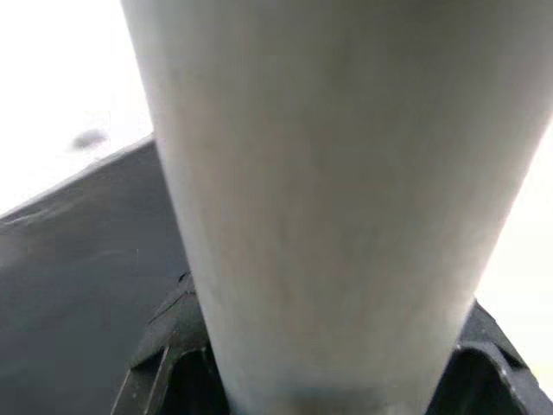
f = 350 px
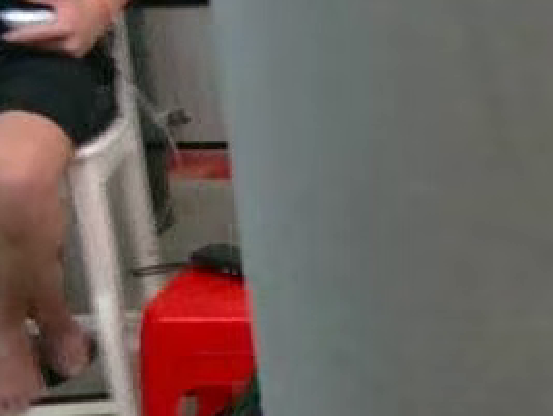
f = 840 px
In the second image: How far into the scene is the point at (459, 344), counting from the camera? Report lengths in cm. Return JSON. {"answer_cm": 4.7}
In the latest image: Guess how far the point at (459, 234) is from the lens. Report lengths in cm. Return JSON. {"answer_cm": 4.5}
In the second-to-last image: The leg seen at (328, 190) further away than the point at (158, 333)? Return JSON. {"answer": false}
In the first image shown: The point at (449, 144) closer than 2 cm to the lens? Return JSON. {"answer": false}
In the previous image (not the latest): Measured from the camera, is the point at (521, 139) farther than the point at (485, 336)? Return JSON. {"answer": false}
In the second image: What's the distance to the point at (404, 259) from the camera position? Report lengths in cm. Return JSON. {"answer_cm": 4.7}
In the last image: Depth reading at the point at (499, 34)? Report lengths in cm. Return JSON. {"answer_cm": 4.1}
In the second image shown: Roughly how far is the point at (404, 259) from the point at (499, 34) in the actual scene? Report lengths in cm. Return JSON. {"answer_cm": 1.4}
